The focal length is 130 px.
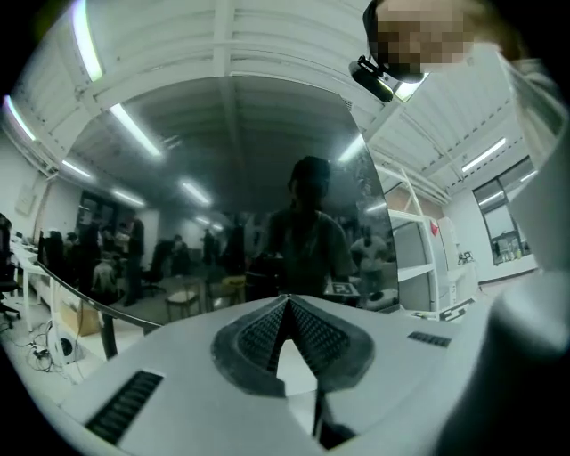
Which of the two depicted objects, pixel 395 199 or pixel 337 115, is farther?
pixel 395 199

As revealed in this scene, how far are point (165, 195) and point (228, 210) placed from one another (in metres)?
0.121

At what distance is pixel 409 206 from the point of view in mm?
1031

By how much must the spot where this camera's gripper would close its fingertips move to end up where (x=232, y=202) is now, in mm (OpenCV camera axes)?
(-91, -95, 91)

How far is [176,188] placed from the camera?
0.186 m

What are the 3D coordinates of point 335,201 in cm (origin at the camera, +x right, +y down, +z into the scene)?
(9.2, -5.0, 23.6)

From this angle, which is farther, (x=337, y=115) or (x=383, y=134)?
(x=383, y=134)

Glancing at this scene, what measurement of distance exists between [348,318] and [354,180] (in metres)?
0.268

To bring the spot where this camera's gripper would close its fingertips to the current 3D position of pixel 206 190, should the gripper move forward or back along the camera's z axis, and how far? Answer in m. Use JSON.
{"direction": "forward", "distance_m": 0.086}

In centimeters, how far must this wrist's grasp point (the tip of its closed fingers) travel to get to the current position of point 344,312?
4.6

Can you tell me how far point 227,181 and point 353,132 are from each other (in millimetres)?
352

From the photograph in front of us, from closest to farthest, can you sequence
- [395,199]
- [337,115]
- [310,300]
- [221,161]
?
[310,300] < [221,161] < [337,115] < [395,199]

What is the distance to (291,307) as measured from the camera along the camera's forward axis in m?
0.098

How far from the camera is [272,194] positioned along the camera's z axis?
21.6cm

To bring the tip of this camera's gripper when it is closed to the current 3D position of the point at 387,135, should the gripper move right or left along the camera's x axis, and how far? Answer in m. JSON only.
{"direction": "right", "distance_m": 1.525}

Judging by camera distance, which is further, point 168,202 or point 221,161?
point 221,161

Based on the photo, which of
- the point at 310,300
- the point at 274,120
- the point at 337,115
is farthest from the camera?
the point at 337,115

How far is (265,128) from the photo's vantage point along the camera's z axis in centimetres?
24.8

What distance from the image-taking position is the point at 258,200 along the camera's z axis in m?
0.210

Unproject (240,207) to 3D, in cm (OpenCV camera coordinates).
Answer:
(-6.9, -3.3, 20.2)

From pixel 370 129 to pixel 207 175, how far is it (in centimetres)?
216.2

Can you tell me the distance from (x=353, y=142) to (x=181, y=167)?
389 millimetres

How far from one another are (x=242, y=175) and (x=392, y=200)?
2491 mm

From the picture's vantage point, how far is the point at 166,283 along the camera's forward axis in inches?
6.19

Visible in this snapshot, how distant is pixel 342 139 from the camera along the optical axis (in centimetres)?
28.4

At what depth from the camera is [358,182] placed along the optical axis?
255 mm

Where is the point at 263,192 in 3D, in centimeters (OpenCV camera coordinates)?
(-3.7, -5.9, 21.4)
